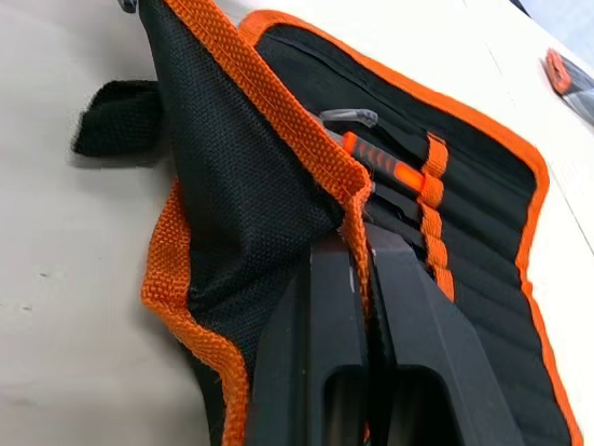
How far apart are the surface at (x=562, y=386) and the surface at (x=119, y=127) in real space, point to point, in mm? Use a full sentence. A straight line from the surface at (x=562, y=386) to the surface at (x=119, y=127) would be 186 mm long.
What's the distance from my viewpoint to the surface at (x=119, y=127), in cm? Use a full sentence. The z-distance from the camera to the surface at (x=119, y=127) is 11.9 cm.
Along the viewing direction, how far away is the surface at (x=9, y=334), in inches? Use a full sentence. In camera coordinates, the surface at (x=9, y=334) has a depth of 3.5 in.
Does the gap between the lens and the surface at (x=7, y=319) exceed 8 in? no
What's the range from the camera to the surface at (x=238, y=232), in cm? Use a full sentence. The distance from the camera to the surface at (x=238, y=232) is 9.9 cm.
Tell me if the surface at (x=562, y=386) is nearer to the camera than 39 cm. yes
